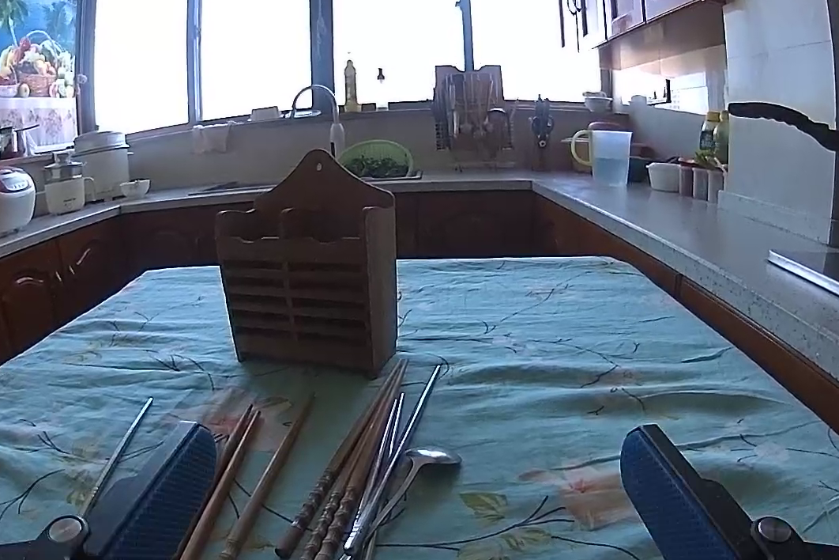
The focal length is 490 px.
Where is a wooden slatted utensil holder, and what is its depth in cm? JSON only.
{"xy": [306, 261], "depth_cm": 34.1}
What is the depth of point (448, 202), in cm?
139.5
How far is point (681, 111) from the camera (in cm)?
141.9
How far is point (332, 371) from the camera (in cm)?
36.2
